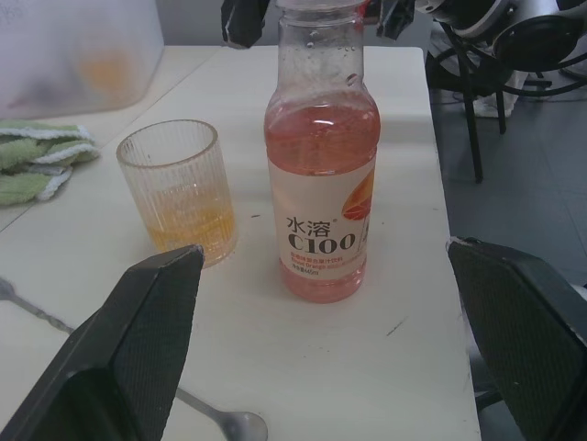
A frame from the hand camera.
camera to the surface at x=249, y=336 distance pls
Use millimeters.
234
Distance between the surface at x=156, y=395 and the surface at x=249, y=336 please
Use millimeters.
171
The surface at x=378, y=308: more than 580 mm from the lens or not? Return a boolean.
False
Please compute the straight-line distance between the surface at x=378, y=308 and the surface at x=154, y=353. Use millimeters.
197
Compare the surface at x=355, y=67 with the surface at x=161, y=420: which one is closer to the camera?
surface at x=161, y=420
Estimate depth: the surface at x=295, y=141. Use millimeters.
179
